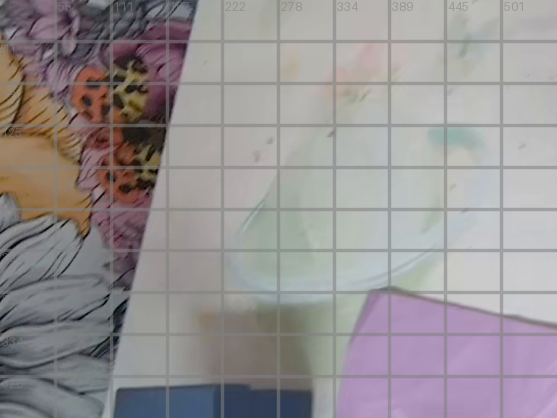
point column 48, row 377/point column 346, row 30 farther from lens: point column 48, row 377
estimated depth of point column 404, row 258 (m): 0.37
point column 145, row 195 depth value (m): 0.75
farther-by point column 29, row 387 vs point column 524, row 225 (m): 0.39
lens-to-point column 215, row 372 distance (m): 0.52
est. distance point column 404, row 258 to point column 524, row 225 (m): 0.09
